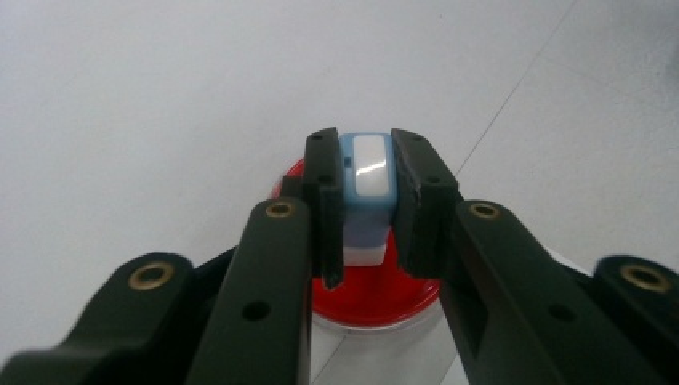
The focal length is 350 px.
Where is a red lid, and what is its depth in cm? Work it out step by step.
Location: (378, 297)
Opposite edges: (358, 267), (392, 323)
Size in the image = sqrt((392 - 358)^2 + (323 - 267)^2) = 66 px
Real size: about 2.2 cm
Distance = focal length * real size / size in the image = 350 * 2.2 / 66 = 11.7 cm
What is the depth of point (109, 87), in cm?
18.3
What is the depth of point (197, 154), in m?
0.164
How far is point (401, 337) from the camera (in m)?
0.129
